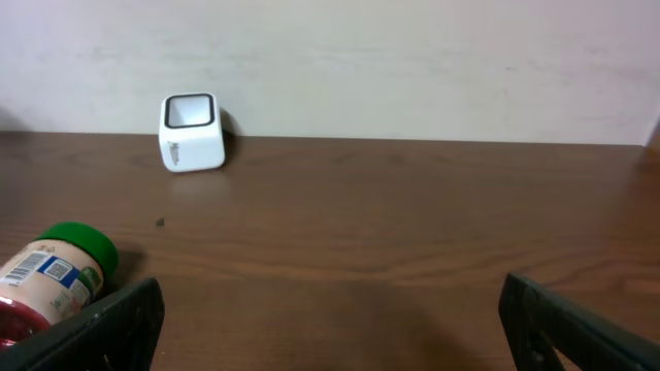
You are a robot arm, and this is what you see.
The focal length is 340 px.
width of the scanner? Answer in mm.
~86mm
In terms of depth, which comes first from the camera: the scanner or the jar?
the jar
